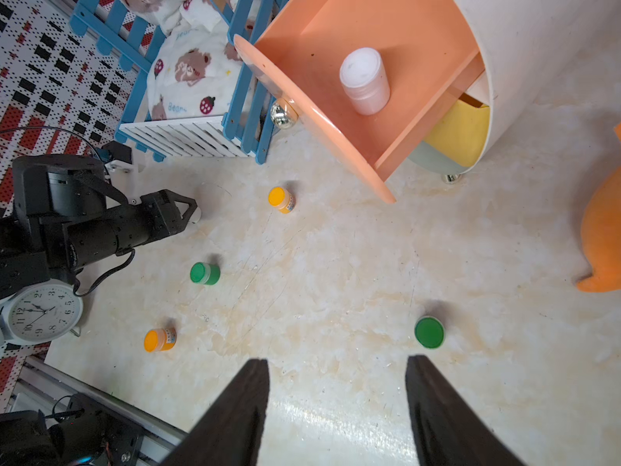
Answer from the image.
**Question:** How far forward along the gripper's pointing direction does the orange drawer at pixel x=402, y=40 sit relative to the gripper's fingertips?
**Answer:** 0.208 metres

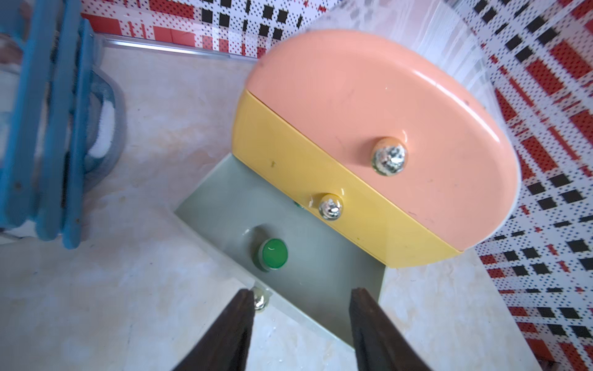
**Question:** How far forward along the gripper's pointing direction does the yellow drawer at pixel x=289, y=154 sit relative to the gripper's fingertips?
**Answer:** 0.099 metres

